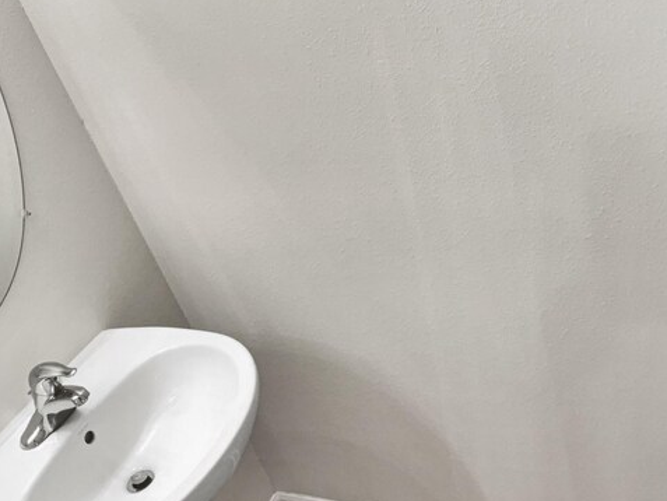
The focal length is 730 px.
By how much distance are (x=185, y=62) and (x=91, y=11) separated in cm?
18

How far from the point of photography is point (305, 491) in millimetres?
1929

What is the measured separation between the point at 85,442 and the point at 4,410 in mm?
153

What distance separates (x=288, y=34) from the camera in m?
1.14

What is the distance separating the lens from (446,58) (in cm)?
107

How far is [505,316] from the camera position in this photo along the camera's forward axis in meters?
1.31

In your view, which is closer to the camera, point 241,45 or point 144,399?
point 241,45

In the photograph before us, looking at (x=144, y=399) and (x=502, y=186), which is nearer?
(x=502, y=186)

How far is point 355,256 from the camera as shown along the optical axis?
1.37 meters

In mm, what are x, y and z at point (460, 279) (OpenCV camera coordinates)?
(226, 51, 1300)

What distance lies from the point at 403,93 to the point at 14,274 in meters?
0.75

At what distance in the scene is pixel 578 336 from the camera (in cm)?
128

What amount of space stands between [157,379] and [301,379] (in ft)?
1.18

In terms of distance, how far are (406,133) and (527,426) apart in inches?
26.3

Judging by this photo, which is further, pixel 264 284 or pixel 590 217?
pixel 264 284

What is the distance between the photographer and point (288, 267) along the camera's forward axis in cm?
145

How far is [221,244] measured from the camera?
149 cm

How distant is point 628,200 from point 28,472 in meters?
1.05

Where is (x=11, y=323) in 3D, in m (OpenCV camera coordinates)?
(-0.57, 0.13, 1.30)

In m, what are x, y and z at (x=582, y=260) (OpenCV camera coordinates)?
(0.40, 0.02, 1.18)

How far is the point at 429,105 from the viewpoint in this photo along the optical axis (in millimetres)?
1122
